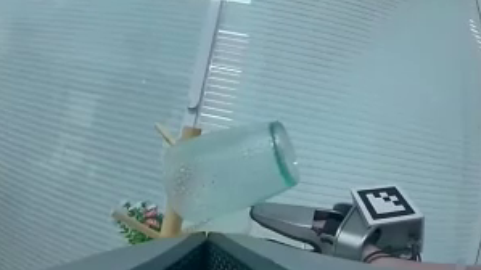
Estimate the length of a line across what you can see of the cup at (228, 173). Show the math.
Physical size ≈ 6.6 cm
Edges: (214, 131), (240, 209)
Size in pixels = √((240 − 214)² + (209 − 131)²) = 82 px
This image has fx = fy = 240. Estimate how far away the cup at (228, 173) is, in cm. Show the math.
Depth = focal length × physical size ÷ size in pixels = 240 × 6.6 ÷ 82 = 19.3 cm
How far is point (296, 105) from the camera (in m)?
0.667
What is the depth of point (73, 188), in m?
0.643
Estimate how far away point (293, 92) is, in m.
0.674
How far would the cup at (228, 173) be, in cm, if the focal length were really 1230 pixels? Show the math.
Depth = focal length × physical size ÷ size in pixels = 1230 × 6.6 ÷ 82 = 99.0 cm
